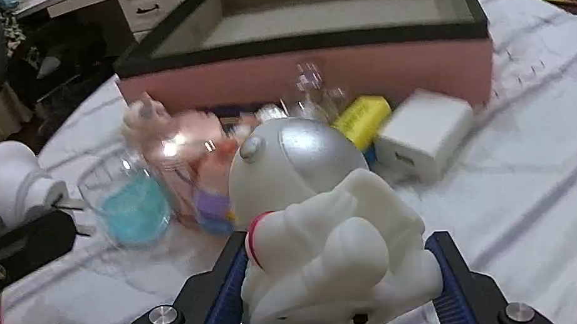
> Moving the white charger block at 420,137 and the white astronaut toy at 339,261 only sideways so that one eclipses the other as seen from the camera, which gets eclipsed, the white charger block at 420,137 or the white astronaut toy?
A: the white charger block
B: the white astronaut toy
A
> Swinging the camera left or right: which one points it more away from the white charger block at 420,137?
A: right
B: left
B
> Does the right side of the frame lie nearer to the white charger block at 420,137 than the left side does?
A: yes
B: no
A
